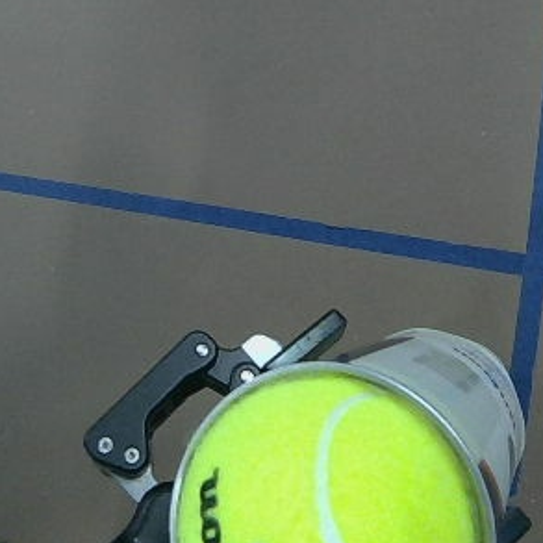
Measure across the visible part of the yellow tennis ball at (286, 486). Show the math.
Physical size ≈ 6.6 cm
Opposite edges: (176, 486), (477, 486)
Apparent size = 477 - 176 = 301 px
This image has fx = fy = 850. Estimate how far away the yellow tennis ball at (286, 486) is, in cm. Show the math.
Distance = focal length · physical size / apparent size = 850 · 6.6 / 301 = 18.6 cm
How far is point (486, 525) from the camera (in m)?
0.186
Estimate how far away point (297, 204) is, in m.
0.429
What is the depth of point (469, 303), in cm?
39.4
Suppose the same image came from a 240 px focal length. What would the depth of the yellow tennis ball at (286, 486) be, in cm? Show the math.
Distance = focal length · physical size / apparent size = 240 · 6.6 / 301 = 5.3 cm
